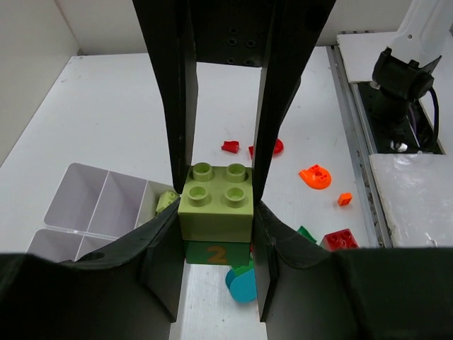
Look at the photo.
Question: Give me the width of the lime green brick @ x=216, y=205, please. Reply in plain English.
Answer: 3.1 centimetres or so.

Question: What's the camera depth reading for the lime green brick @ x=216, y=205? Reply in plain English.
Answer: Estimated at 11.8 centimetres.

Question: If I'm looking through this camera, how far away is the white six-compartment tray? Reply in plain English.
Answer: I'd estimate 36.7 centimetres.

